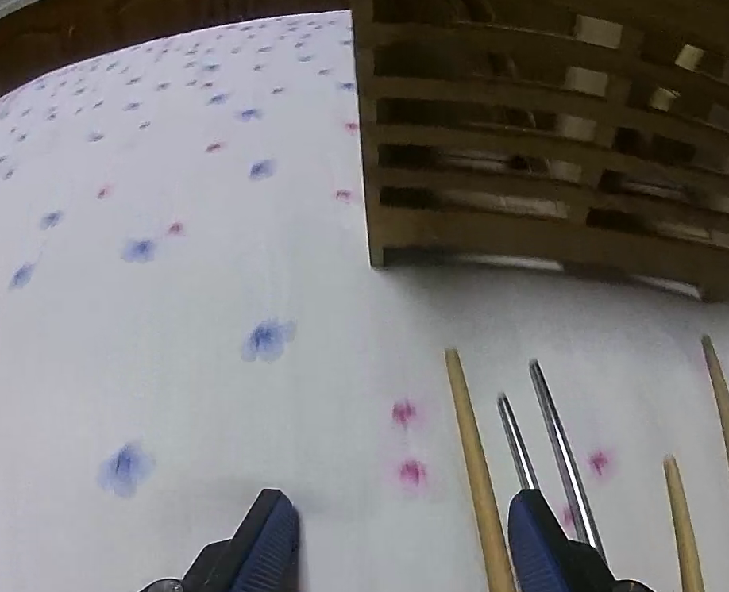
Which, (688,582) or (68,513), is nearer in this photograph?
(688,582)

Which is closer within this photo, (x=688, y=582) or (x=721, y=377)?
(x=688, y=582)

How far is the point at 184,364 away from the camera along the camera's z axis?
0.481 feet

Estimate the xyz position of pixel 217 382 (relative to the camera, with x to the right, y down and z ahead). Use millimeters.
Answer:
(-45, 25, 142)

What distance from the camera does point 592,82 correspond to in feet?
0.36

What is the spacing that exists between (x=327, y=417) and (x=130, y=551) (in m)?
0.07

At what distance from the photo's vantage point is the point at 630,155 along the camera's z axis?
125 millimetres

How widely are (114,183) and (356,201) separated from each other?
0.409 feet

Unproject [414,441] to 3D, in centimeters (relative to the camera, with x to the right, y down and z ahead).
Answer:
(1.3, 3.9, 12.7)

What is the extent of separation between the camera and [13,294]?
0.17m

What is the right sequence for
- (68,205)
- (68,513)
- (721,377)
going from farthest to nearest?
(68,205) → (721,377) → (68,513)

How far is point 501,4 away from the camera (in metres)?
0.10

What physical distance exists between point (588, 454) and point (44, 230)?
0.24 metres

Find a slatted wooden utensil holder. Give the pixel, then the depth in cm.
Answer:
(580, 156), 12.9 cm

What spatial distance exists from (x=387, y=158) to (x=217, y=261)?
75mm

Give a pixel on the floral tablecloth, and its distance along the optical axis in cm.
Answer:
(103, 331), 15.7 cm

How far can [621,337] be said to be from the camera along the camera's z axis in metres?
0.15

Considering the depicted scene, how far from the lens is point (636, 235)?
0.15 m

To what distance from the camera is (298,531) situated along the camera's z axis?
0.11 m
